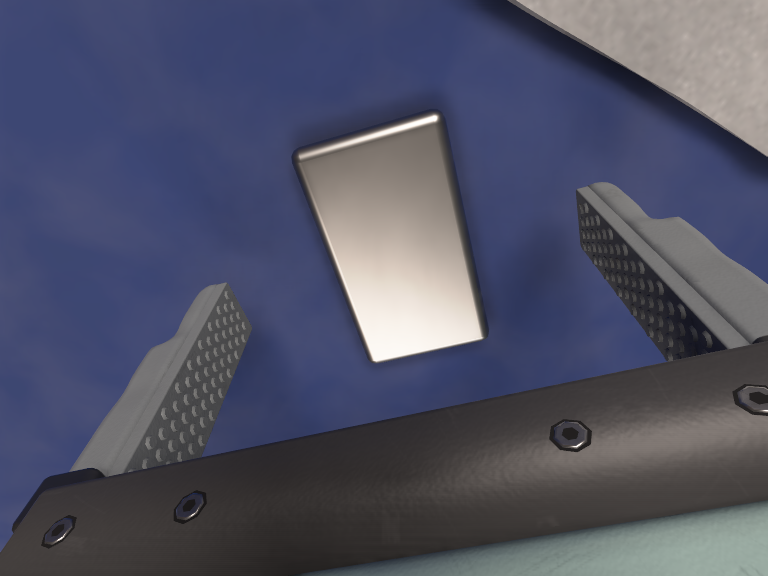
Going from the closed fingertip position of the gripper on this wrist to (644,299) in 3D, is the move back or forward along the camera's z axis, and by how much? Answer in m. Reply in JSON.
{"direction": "back", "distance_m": 0.046}

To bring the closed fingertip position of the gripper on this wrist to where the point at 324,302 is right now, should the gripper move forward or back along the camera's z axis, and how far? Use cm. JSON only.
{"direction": "forward", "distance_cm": 3.2}

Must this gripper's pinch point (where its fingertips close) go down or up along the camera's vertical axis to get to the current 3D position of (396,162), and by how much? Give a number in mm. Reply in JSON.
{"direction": "up", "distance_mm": 31}

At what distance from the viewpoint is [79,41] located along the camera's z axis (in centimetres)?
13.8

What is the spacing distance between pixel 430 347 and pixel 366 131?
0.279ft

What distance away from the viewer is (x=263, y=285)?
18.0cm

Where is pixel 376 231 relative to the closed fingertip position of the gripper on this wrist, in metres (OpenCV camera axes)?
(-0.008, -0.011, 0.008)

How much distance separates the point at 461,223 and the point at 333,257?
0.04 m

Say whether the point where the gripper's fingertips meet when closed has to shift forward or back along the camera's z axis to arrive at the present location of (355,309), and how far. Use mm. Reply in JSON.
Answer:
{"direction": "forward", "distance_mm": 24}

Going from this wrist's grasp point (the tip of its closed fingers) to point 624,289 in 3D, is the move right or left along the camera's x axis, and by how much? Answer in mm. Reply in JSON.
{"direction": "right", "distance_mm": 54}

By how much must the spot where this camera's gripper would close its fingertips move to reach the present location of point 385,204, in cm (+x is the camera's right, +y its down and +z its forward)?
(-0.5, -2.0, 0.3)

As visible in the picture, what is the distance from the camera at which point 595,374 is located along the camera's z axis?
204mm

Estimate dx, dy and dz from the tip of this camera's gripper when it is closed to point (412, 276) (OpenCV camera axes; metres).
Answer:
(0.005, 0.004, 0.017)

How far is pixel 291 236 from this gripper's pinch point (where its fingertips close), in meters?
0.04

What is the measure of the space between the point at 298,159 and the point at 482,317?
87 mm

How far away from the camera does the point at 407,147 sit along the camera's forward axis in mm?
146

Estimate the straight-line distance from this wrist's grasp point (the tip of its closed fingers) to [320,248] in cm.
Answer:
3.5

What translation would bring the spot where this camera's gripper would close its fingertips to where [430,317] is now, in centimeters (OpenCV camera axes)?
(1.2, 1.9, 2.6)

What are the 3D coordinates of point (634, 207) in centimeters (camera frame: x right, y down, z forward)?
(6.3, -2.0, 12.0)

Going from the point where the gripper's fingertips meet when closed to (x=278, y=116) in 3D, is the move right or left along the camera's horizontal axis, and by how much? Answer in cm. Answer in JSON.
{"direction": "left", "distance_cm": 3.8}
